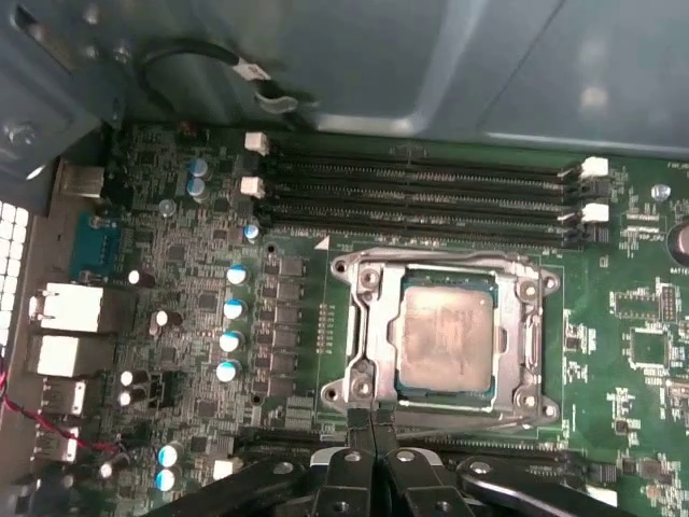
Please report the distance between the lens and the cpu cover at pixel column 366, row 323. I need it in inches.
about 7.3 inches
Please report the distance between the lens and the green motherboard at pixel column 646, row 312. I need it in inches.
about 7.5 inches
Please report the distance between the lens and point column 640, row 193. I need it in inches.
about 7.8 inches
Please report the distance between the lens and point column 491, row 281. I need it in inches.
about 7.4 inches
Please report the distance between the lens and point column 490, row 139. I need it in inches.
about 7.7 inches
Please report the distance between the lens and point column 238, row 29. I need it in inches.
about 5.5 inches
